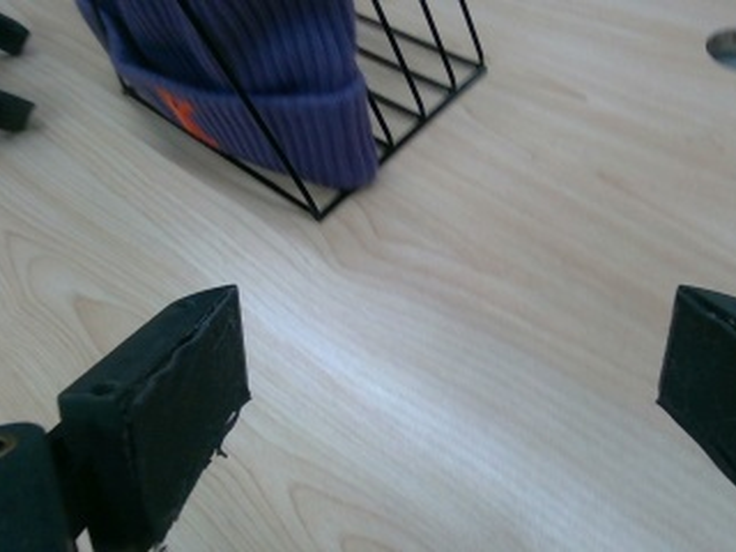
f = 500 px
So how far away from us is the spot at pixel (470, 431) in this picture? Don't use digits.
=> twenty centimetres
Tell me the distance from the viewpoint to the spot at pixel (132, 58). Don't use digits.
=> twenty-nine centimetres
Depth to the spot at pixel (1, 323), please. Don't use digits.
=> twenty-seven centimetres
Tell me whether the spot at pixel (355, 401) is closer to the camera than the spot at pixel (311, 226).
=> yep
